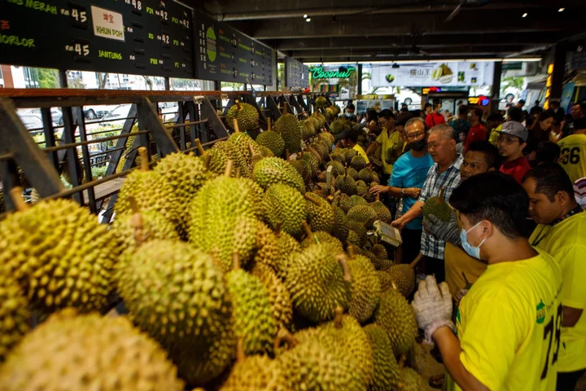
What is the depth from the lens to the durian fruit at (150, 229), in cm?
131.2
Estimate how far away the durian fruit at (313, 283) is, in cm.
156.7
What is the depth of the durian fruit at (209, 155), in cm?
206.4
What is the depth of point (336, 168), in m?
5.281
